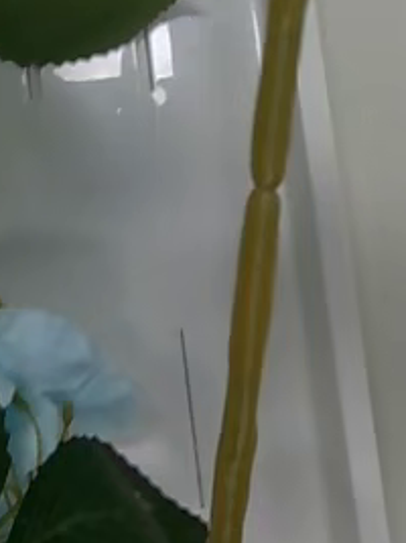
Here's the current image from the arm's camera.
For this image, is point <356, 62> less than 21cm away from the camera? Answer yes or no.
no
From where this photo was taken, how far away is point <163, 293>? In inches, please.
Point <163, 293> sits about 13in away.
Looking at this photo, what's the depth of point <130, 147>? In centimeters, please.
About 34cm from the camera.
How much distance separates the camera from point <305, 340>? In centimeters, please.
Looks like 34cm.
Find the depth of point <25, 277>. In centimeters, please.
I'd estimate 33cm.
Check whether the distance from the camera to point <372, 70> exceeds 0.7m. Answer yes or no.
no
